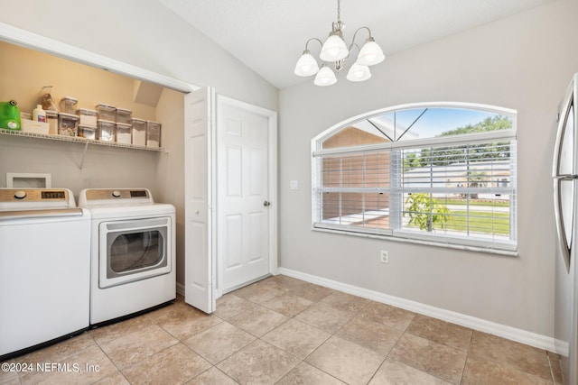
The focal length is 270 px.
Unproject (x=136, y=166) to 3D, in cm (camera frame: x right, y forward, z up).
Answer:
(-187, 335, 32)

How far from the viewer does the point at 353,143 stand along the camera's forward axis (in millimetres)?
3082

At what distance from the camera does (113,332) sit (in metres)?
2.21

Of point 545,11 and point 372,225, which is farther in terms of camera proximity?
point 372,225

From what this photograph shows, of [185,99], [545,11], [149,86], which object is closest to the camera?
[545,11]

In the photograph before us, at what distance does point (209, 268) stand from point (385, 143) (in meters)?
2.11

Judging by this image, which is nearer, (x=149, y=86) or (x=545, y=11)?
(x=545, y=11)

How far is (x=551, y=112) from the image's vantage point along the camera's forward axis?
1.94m

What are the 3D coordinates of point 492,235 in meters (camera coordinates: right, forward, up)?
(1.71, 2.28, -0.36)

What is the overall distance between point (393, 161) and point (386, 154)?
0.11m

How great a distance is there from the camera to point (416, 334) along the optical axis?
2.17 m

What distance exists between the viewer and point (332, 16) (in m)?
2.32

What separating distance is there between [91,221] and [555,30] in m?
3.79

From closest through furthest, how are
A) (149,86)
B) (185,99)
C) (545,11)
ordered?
(545,11) → (185,99) → (149,86)

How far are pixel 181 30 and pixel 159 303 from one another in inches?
103

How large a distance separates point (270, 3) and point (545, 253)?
2.88m

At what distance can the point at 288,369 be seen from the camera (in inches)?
69.4

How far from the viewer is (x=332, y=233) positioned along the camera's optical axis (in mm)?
3156

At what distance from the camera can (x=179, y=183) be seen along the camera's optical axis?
3078 mm

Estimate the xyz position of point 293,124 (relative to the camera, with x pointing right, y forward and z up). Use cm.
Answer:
(6, 346, 86)

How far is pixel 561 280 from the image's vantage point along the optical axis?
1.61 metres

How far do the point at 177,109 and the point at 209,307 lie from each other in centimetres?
217
